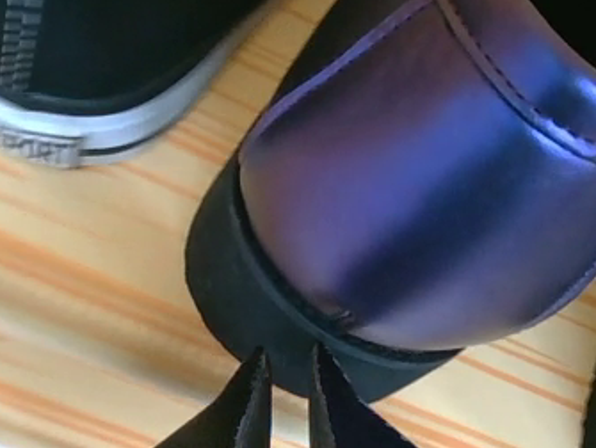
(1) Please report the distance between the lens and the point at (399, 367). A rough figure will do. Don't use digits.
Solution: Fifteen centimetres.
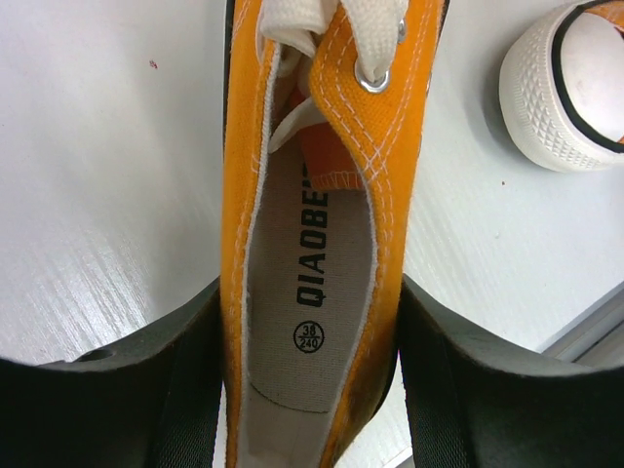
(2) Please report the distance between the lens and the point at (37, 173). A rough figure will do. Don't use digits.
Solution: Fourteen centimetres.
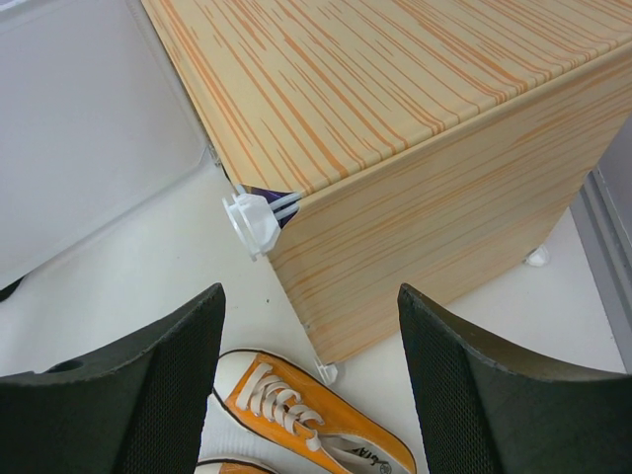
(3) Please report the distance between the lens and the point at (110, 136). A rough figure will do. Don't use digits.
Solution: Fifty-two centimetres.
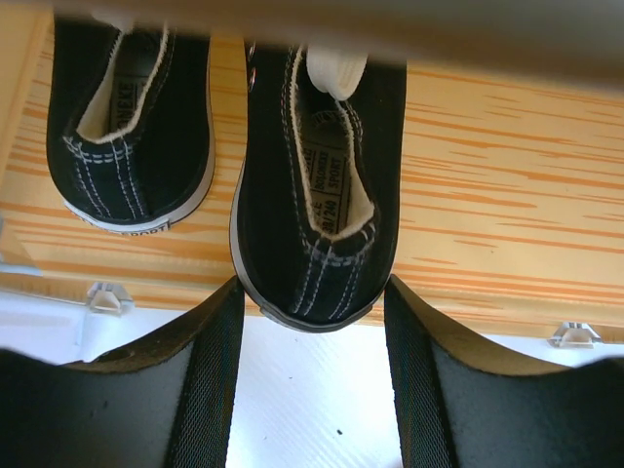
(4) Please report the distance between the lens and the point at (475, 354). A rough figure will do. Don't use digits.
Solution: Eight centimetres.
